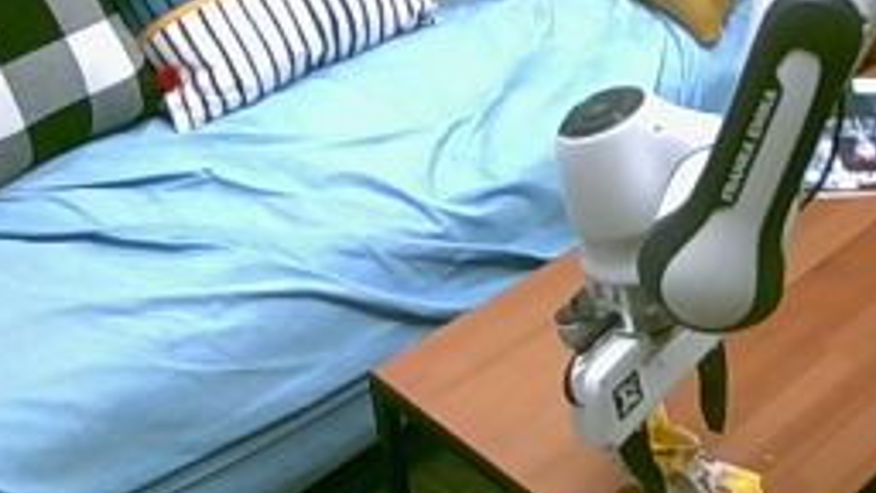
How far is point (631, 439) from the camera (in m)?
1.08
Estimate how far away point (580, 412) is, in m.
1.03
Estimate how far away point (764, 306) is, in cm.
90.3
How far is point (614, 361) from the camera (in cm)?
102.6
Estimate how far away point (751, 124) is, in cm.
84.3
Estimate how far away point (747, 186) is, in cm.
86.1
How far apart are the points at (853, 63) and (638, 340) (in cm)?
31.4
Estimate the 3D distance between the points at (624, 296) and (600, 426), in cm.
10.1
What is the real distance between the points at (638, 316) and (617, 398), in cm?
6.6
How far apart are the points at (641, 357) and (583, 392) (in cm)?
5.9
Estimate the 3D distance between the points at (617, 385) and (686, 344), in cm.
8.6
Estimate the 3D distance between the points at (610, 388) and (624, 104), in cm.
21.7
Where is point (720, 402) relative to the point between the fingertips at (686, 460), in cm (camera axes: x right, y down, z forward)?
2.9, -4.9, 0.3
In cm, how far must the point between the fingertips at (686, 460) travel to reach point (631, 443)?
9.4
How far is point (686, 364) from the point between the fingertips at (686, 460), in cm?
10.9
